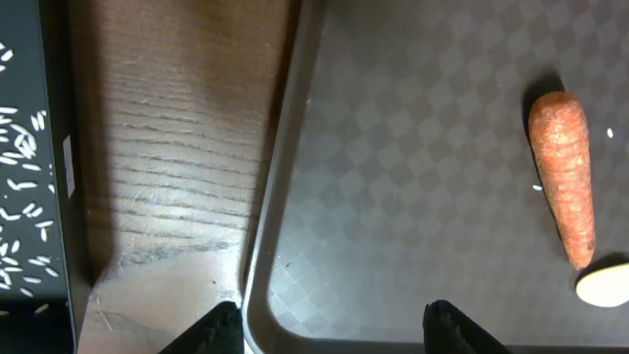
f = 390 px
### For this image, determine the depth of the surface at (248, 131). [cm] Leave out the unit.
18.4

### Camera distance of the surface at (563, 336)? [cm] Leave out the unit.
27.3

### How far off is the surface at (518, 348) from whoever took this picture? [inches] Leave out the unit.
10.4

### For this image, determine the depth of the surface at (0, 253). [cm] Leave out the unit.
17.6

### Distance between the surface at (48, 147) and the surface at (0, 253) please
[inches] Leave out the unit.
2.2

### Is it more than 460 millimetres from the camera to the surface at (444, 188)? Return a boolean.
false

